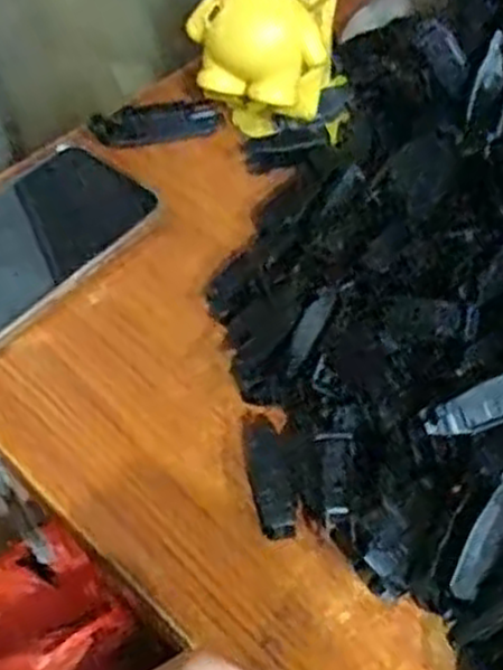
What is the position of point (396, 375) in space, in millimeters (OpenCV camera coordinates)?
(60, 17, 356)

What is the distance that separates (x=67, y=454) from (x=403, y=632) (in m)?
0.17

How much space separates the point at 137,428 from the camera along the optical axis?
402mm

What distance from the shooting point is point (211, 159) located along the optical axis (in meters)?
0.51

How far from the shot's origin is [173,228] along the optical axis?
1.547 ft

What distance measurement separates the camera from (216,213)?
1.573ft

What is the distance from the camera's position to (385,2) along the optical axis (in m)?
0.55

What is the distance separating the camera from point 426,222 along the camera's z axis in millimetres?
388

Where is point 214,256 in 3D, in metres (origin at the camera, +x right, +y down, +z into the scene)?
(-0.019, -0.041, 0.463)

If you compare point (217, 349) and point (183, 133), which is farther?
point (183, 133)

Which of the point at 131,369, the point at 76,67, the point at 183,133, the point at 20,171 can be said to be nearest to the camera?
the point at 131,369

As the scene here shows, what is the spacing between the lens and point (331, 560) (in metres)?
0.35

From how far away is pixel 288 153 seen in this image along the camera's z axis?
1.621 ft

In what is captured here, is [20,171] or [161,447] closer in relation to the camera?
[161,447]

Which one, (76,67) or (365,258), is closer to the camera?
(365,258)

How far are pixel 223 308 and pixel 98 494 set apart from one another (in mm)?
111

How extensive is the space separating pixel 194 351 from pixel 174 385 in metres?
0.02

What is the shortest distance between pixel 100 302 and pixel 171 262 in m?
0.04

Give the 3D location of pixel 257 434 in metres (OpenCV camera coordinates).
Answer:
(0.003, 0.046, 0.392)

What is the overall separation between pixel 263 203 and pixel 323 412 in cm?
15.5

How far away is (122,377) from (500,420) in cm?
18.4

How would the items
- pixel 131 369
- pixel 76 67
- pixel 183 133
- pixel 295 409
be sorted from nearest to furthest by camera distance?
1. pixel 295 409
2. pixel 131 369
3. pixel 183 133
4. pixel 76 67

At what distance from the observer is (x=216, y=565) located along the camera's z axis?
356 millimetres
